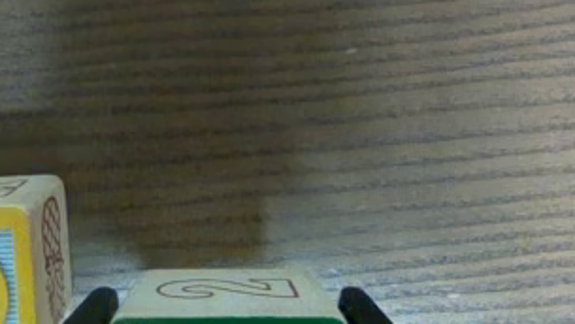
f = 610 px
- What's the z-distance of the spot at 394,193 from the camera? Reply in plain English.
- It's roughly 0.135m from the lens.
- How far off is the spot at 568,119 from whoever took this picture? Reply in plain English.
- About 0.140m.
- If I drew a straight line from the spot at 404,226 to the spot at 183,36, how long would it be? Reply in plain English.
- They're about 0.062m apart.
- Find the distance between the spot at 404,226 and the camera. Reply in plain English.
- It's about 0.137m away.
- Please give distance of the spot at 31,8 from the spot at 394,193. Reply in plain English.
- Around 0.085m, point to point.
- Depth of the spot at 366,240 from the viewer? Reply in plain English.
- Depth: 0.136m.
